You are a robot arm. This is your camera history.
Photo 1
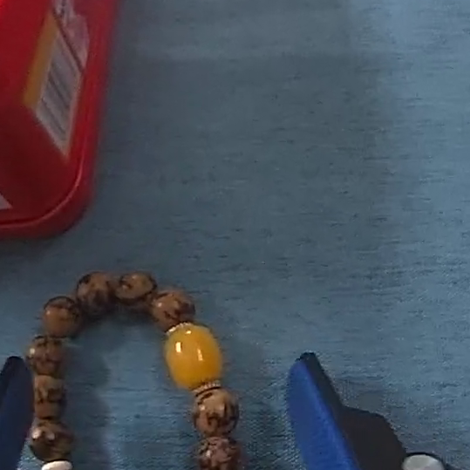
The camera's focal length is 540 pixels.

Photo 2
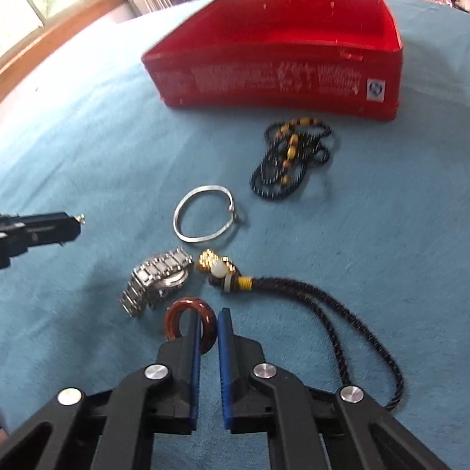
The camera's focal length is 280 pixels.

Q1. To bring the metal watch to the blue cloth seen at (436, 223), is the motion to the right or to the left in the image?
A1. right

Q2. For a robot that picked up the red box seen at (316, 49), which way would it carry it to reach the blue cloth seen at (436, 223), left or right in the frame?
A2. right

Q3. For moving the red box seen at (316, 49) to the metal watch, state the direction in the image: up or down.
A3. down

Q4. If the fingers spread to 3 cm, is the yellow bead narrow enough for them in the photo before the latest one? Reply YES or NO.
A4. YES

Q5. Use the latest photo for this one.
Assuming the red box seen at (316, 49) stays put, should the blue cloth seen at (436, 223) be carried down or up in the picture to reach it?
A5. up

